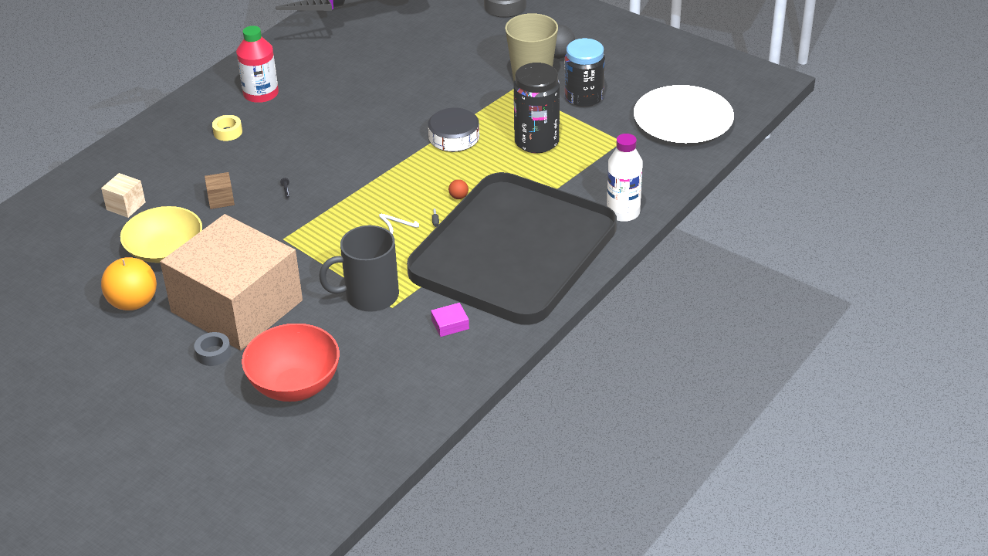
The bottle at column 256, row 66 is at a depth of 260 centimeters.
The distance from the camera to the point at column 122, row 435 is 207 centimeters.
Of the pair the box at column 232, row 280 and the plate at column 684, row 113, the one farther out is the plate.
